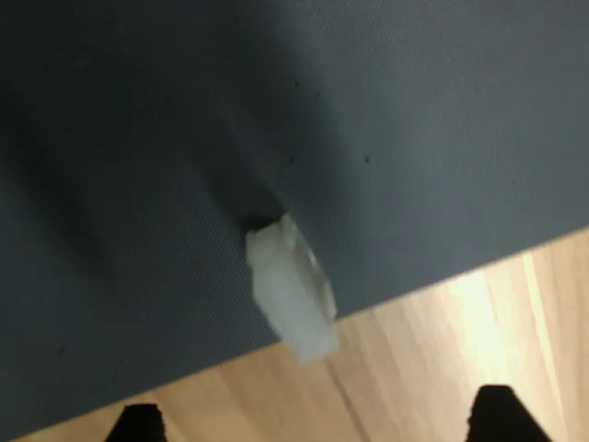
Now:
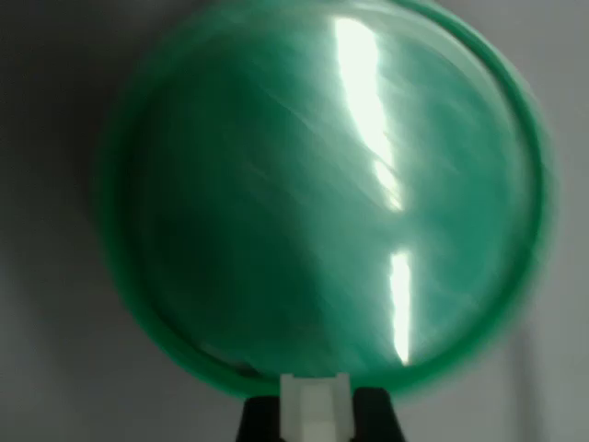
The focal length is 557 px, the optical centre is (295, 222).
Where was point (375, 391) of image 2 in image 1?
on the gripper
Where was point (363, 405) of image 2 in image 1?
on the gripper
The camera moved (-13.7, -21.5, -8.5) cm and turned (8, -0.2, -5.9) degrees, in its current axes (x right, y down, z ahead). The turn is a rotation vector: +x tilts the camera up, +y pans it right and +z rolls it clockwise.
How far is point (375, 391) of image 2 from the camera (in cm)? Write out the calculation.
Same point in image 1: it moves with the camera, so can't triangulate
Depth ~ 10.6 cm
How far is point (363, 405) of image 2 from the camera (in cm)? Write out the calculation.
Same point in image 1: it moves with the camera, so can't triangulate
Depth ~ 10.2 cm
